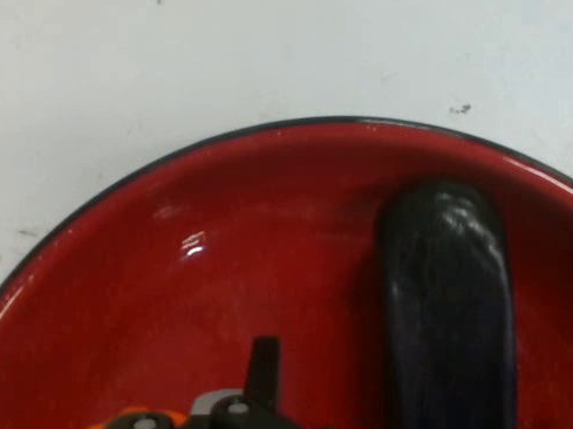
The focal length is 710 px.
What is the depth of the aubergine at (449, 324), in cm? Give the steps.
Actual size: about 3.6 cm
Endpoints: (385, 329), (513, 320)
Size in pixels = sqrt((513 - 385)^2 + (329 - 320)^2) = 128 px
Depth = focal length * actual size / size in pixels = 710 * 3.6 / 128 = 20.0 cm
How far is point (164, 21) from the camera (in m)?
0.289
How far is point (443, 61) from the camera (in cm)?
27.0
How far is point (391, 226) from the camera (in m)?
0.217
